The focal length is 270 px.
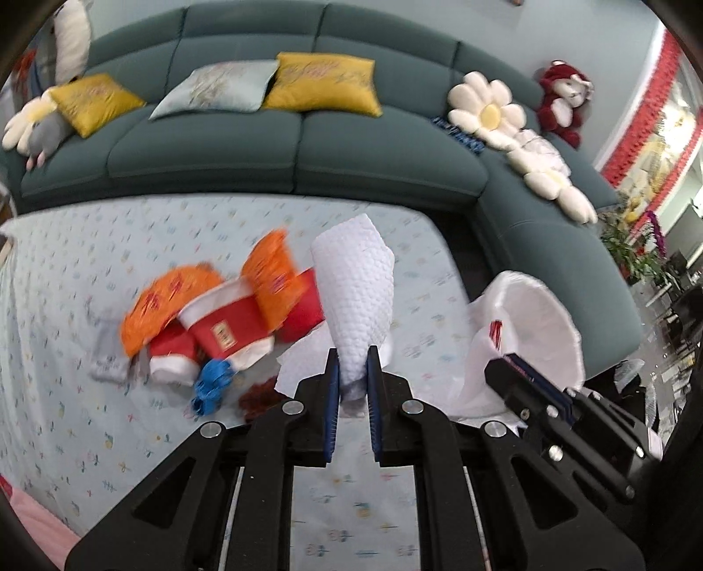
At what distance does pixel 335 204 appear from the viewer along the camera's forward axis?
1.549 feet

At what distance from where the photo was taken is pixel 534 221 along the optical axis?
73.0cm

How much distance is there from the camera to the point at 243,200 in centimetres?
43.2

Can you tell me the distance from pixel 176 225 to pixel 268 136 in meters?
0.496

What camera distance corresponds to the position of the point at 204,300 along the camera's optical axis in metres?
0.243

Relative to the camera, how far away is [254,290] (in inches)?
10.06

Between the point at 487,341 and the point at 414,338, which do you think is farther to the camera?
the point at 414,338

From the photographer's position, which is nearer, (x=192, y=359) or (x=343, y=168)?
(x=192, y=359)

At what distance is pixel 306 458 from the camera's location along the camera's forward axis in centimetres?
6.6

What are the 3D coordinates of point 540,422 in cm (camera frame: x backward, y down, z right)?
(-8.4, 5.9, 8.1)

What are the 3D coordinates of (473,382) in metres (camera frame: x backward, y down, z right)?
(-0.143, 0.058, 0.073)

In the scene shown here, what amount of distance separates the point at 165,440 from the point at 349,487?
20.1 cm

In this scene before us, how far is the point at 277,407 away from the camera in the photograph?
3.07 inches

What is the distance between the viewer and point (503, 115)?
3.607 feet

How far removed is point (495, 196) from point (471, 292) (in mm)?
407

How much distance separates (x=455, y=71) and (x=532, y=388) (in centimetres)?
159.6

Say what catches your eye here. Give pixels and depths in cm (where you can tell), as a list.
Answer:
- white embossed paper towel (356, 290): 12.6 cm
- brown scrap (259, 395): 24.3 cm
- table (88, 264)
- teal corner sofa (378, 145): 78.2 cm
- blue ribbon (213, 380): 21.7 cm

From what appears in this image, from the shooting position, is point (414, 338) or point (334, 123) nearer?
point (414, 338)
